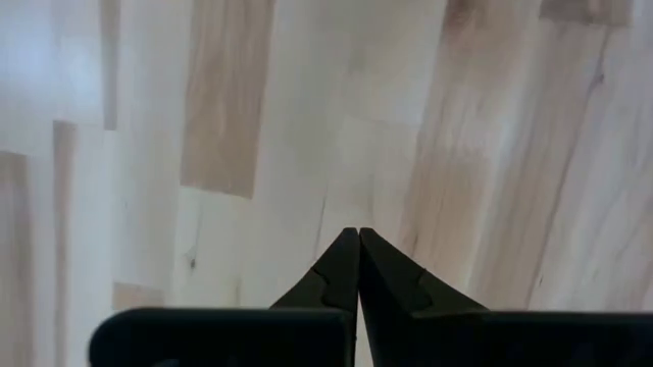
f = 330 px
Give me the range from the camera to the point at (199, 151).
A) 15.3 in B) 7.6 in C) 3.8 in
B

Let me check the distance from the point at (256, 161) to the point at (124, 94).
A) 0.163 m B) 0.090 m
B

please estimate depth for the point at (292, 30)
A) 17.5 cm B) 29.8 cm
A

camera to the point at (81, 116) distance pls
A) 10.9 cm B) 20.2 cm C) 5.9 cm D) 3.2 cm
B

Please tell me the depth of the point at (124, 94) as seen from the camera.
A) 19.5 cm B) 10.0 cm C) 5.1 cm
A

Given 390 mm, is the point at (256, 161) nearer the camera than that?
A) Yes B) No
A

